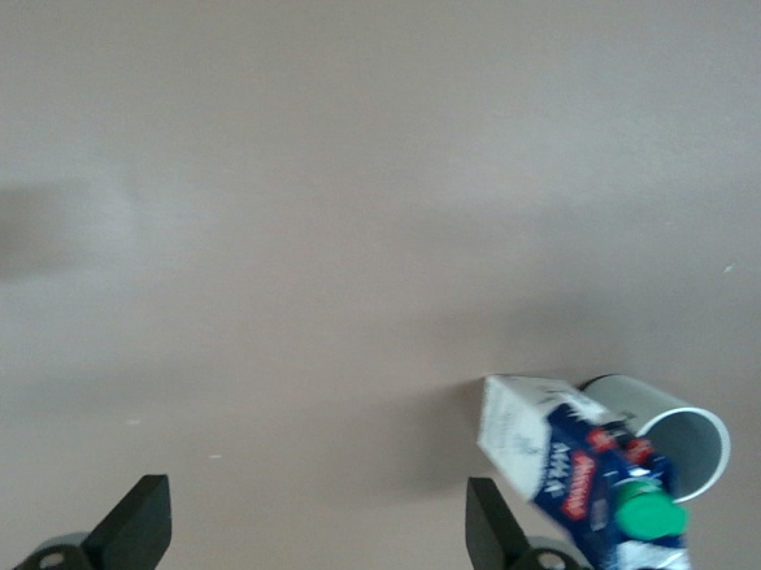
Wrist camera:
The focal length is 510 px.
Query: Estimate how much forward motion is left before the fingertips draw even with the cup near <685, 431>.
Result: Roughly 0.270 m
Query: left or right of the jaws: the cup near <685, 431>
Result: Right
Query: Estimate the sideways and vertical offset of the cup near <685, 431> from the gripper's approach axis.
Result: Right by 0.305 m, down by 0.062 m
